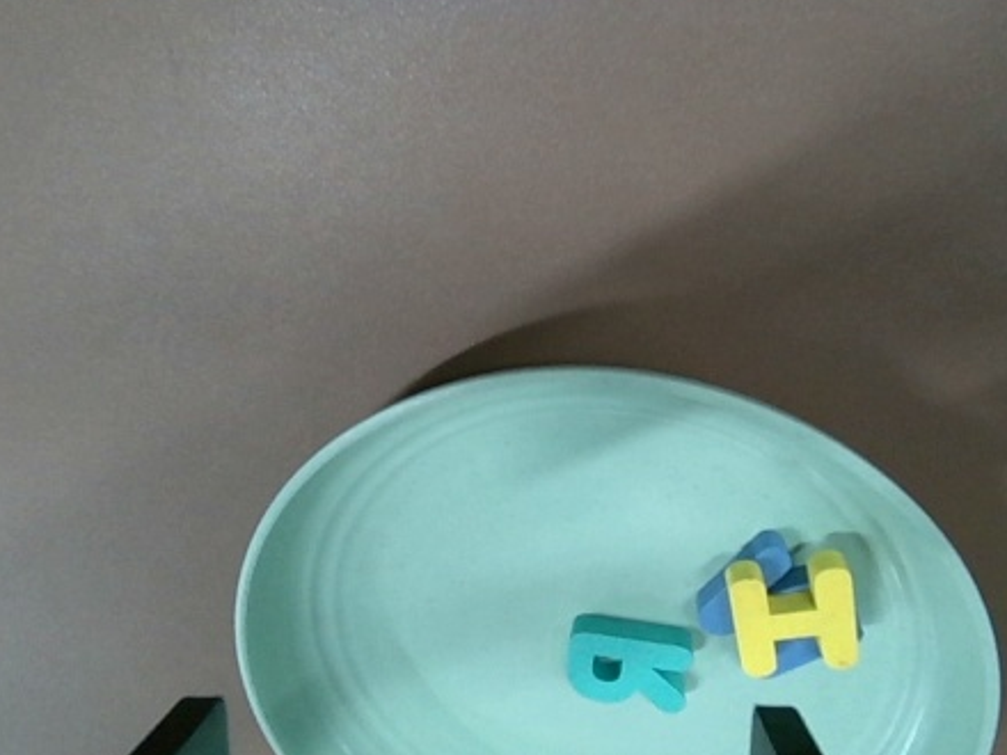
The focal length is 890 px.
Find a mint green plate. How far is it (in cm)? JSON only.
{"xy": [449, 586], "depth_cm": 25.2}
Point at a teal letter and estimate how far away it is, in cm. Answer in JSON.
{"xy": [625, 664], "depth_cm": 24.3}
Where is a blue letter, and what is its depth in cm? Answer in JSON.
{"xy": [715, 607], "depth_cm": 23.0}
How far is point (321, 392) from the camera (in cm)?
23.4
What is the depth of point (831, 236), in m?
0.193
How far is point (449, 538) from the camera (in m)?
0.244
